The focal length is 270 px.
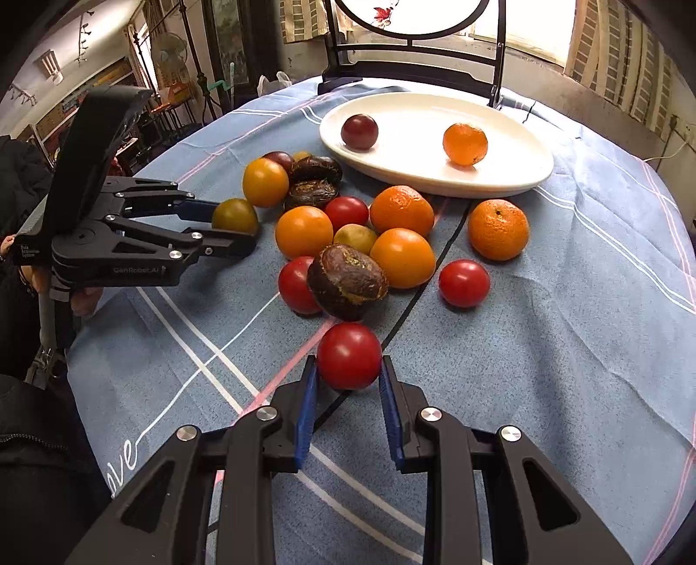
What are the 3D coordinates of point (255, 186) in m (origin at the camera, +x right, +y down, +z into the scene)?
(-0.071, -0.083, 0.181)

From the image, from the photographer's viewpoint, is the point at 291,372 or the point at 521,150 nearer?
the point at 291,372

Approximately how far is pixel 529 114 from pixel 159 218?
64.2 cm

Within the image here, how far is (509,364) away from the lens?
12.6 cm

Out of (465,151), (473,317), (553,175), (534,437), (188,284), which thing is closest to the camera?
(534,437)

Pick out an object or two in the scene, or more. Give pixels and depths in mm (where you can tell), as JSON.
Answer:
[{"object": "black cable", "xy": [439, 256]}, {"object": "red tomato", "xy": [349, 355], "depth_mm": 107}]

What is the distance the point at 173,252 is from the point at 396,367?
0.134m

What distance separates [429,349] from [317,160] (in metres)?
0.167

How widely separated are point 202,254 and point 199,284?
0.119 feet

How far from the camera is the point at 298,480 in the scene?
0.326 ft

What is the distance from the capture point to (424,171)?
0.222 m

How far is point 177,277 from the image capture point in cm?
12.3

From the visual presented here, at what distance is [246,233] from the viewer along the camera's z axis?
17.5 cm

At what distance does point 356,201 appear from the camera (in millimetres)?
179

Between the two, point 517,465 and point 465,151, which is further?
point 465,151

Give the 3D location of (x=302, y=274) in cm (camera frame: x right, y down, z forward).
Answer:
(-2.5, -1.2, 14.3)

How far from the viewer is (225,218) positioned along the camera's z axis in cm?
17.3

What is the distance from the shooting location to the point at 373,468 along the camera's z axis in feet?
0.338
